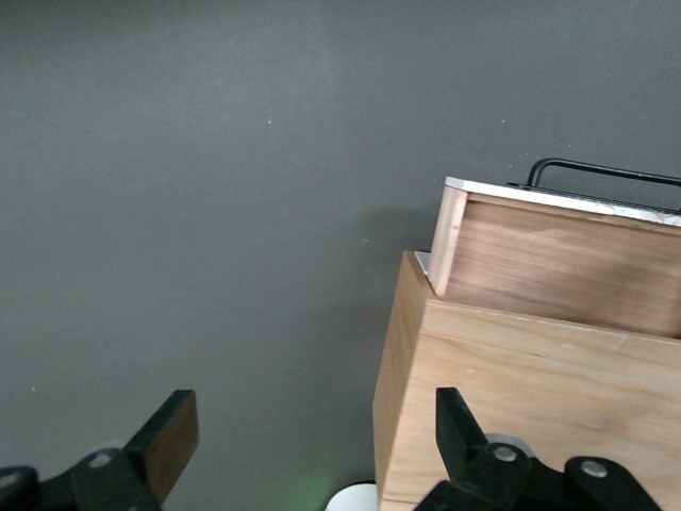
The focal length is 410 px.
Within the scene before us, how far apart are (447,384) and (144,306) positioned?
462 mm

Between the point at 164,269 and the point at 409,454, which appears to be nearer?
the point at 409,454

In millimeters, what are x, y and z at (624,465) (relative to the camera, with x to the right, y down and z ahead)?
(288, 212, 421)

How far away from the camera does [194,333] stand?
629 mm

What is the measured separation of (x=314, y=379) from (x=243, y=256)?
0.723ft

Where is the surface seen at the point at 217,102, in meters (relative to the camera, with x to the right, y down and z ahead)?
(-0.167, -0.208, 0.542)

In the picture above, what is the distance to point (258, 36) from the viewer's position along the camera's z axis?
0.520m

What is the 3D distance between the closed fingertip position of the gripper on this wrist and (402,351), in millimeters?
307

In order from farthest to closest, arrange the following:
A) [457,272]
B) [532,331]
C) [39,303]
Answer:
[39,303] > [457,272] > [532,331]

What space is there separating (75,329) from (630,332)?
2.406 ft

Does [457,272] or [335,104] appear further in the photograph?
[335,104]

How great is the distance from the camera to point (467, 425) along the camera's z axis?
0.400 feet

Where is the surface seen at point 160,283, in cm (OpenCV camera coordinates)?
(-27.3, 3.5, 61.1)

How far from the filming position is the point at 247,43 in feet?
1.714

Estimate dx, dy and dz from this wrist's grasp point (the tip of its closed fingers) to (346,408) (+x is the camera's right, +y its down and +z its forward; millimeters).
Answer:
(14, 172, 487)

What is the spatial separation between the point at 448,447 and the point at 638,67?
591mm

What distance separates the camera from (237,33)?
52.0 centimetres

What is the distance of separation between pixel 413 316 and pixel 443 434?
291 millimetres

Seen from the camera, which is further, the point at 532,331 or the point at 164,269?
the point at 164,269

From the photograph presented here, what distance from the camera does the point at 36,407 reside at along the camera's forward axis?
2.207 ft

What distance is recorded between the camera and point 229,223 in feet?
1.913

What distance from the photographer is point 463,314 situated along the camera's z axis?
0.382 metres

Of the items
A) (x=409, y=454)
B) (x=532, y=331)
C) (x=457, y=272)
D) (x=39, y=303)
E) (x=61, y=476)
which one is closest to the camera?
(x=61, y=476)

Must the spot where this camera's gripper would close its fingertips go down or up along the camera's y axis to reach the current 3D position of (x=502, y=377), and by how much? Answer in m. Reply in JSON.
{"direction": "down", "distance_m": 0.051}

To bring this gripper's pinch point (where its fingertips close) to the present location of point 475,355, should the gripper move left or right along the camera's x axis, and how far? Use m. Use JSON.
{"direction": "right", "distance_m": 0.136}

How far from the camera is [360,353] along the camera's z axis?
62.6cm

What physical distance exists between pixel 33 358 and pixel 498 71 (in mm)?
806
